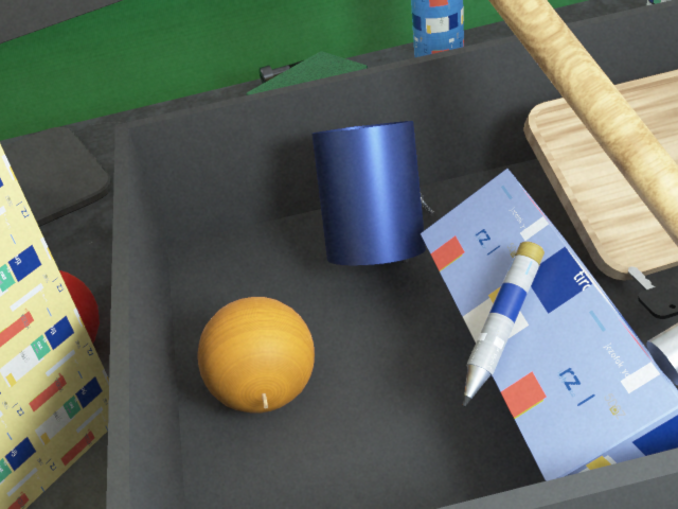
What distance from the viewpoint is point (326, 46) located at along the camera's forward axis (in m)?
1.082

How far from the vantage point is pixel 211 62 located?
3.455 feet

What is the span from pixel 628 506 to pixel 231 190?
0.418 m

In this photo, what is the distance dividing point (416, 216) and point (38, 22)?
0.414m

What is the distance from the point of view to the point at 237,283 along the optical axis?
616 millimetres

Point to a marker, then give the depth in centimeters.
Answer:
(502, 317), 42.4 centimeters

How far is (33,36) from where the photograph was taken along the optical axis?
972mm

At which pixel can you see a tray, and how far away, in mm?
(607, 197), 580 mm

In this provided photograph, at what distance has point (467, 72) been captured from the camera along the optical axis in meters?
0.630

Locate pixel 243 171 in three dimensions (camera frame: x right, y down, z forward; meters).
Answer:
(-0.080, -0.069, 0.640)

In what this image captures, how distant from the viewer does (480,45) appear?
0.625m

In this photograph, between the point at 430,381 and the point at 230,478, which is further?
the point at 430,381

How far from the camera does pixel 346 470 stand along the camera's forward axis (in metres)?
0.470

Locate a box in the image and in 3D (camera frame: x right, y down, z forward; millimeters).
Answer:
[558,340], at (115, 45, 410)

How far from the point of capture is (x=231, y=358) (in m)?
0.466

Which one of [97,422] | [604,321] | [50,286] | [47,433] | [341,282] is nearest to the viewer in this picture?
[604,321]

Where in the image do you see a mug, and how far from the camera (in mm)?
(370,193), 530 mm

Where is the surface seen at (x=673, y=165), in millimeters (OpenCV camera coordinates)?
(177, -47, 420)

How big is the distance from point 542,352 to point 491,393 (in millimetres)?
99

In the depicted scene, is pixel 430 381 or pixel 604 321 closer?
pixel 604 321

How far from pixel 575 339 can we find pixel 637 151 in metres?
0.108
